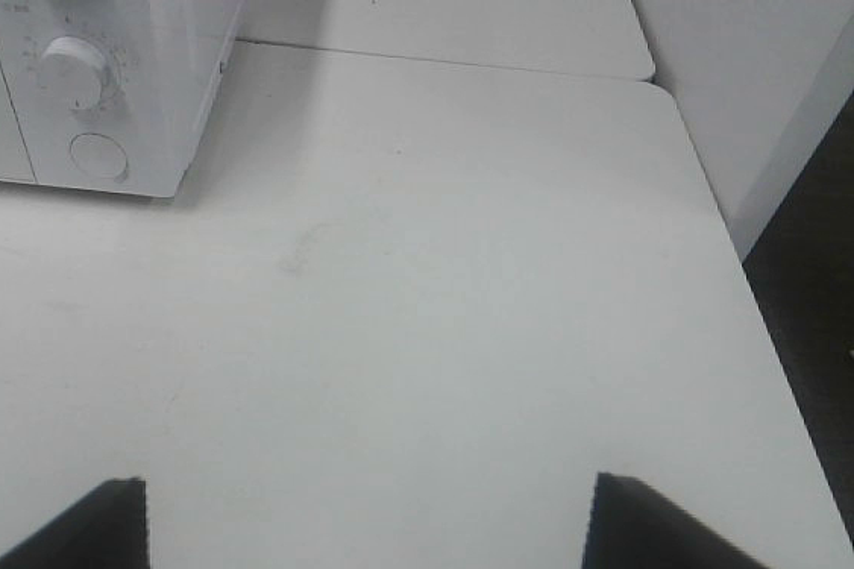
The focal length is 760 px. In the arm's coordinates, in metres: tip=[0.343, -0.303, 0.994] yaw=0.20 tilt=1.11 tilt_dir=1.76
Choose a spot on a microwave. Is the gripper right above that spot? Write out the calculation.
Microwave: pixel (87, 94)
Going straight down, the gripper lands: below the image
Error right in the image ≈ -0.148 m
Error up in the image ≈ 0.332 m
Image right, in the arm's axes = (cos(yaw), sin(yaw)) = (cos(0.20), sin(0.20)) = (0.980, 0.199)
Image up, in the arm's axes = (-sin(yaw), cos(yaw)) = (-0.199, 0.980)
Move = error right × image right + error up × image up = -0.148 × (0.980, 0.199) + 0.332 × (-0.199, 0.980) = (-0.211, 0.296) m
New position = tip + move = (0.343, -0.303) + (-0.211, 0.296) = (0.132, -0.007) m
Length of the move = √((-0.211)² + 0.296²) = 0.364 m
Lined up (within 0.02 m)? 0.364 ≥ 0.02, so no
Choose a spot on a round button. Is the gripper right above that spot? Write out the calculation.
Round button: pixel (100, 158)
Going straight down, the gripper lands: below the image
Error right in the image ≈ -0.156 m
Error up in the image ≈ 0.349 m
Image right, in the arm's axes = (cos(yaw), sin(yaw)) = (cos(0.20), sin(0.20)) = (0.980, 0.199)
Image up, in the arm's axes = (-sin(yaw), cos(yaw)) = (-0.199, 0.980)
Move = error right × image right + error up × image up = -0.156 × (0.980, 0.199) + 0.349 × (-0.199, 0.980) = (-0.222, 0.311) m
New position = tip + move = (0.343, -0.303) + (-0.222, 0.311) = (0.121, 0.008) m
Length of the move = √((-0.222)² + 0.311²) = 0.382 m
Lined up (within 0.02 m)? 0.382 ≥ 0.02, so no
